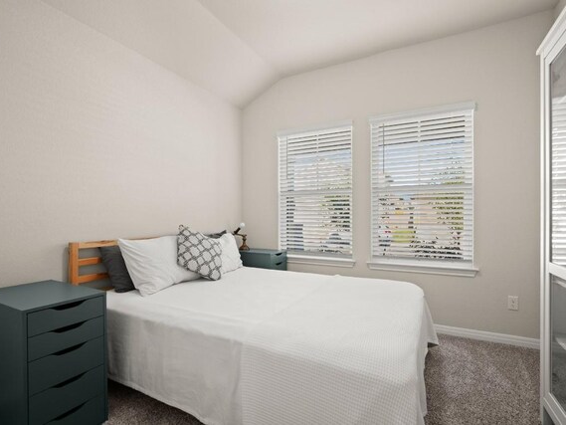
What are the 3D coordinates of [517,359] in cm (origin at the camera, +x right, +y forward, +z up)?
(181, 249, -114)

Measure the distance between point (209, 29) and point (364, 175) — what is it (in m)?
2.06

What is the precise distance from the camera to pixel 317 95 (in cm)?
362

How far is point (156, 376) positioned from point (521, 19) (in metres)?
3.86

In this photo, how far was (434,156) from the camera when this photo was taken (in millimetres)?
3079

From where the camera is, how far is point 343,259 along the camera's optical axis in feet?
11.5

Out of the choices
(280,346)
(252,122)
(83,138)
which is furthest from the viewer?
(252,122)

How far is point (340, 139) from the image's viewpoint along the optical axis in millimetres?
3545

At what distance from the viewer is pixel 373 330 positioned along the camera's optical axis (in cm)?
153

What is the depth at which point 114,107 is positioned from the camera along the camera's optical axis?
2.50 metres

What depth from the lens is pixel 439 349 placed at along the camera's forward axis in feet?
8.71

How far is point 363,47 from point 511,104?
142 cm

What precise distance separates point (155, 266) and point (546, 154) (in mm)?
2535

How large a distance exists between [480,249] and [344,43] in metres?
2.32

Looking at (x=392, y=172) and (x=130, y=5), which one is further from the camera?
(x=392, y=172)

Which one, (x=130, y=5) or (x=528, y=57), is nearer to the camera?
(x=130, y=5)

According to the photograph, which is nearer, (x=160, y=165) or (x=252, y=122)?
(x=160, y=165)

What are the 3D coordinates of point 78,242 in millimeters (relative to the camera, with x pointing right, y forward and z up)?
(-1475, 2196, -215)

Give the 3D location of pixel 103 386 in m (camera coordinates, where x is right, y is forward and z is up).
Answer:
(-0.98, 1.68, -0.95)

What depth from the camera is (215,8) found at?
2545 millimetres

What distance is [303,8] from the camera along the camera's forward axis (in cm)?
258

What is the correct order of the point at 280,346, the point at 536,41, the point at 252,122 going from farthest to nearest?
1. the point at 252,122
2. the point at 536,41
3. the point at 280,346

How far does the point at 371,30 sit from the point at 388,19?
18 centimetres
